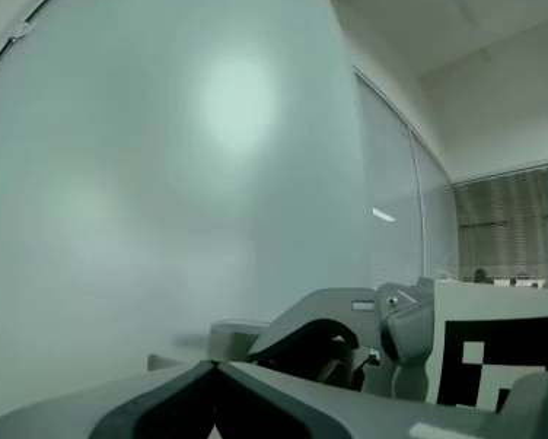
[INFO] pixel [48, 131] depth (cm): 30.1
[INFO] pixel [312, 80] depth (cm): 91.2
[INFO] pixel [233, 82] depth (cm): 65.8
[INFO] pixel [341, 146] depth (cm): 91.9
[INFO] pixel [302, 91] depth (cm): 84.8
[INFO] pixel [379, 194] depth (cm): 104.4
